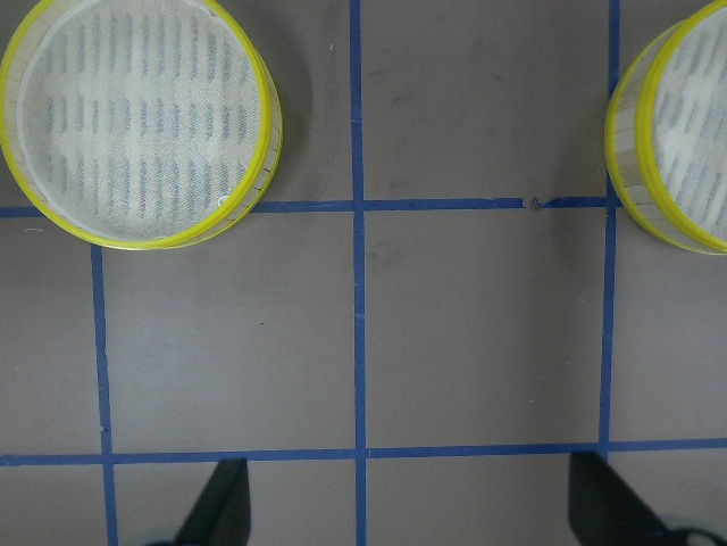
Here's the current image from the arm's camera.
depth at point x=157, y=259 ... 487 mm
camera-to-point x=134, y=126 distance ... 436 mm
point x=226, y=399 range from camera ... 502 mm
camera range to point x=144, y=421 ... 502 mm
